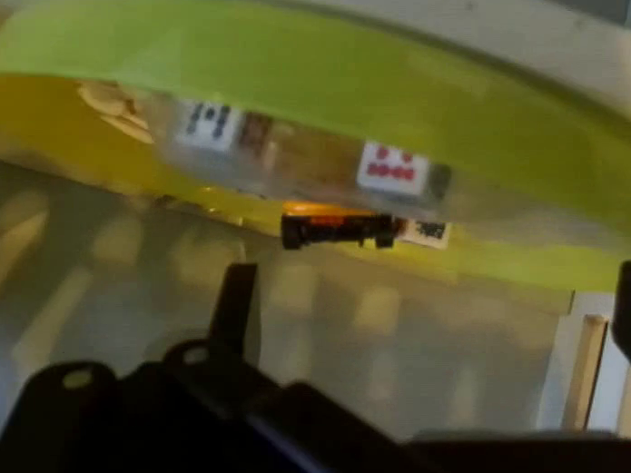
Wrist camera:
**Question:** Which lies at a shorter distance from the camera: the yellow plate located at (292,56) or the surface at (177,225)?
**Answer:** The yellow plate located at (292,56).

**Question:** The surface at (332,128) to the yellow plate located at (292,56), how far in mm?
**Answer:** 14mm.

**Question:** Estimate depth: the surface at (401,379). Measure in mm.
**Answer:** 352mm.

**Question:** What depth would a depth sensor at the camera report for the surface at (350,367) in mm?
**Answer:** 347mm.

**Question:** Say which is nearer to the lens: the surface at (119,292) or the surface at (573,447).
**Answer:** The surface at (573,447).

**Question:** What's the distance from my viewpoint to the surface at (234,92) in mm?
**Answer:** 108mm.

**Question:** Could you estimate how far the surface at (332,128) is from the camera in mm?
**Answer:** 109mm.

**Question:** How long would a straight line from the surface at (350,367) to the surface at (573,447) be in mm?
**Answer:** 256mm.

